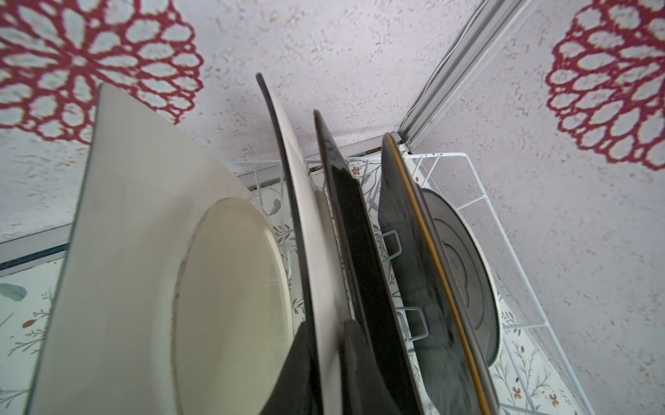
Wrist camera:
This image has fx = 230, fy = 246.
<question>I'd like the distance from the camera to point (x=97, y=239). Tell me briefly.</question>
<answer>Measured from the camera, point (x=97, y=239) is 8.1 cm away.</answer>
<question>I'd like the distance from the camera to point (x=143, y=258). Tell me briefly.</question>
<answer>Measured from the camera, point (x=143, y=258) is 9.2 cm away.</answer>
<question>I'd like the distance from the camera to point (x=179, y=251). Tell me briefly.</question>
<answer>Measured from the camera, point (x=179, y=251) is 10.7 cm away.</answer>
